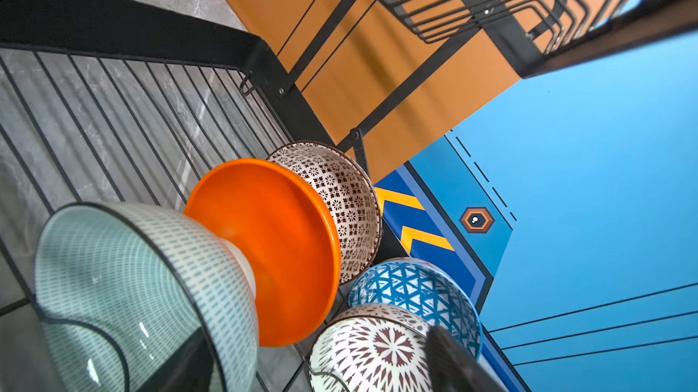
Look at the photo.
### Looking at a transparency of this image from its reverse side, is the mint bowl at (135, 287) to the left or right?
right

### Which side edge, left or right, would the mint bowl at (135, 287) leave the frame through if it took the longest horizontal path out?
right

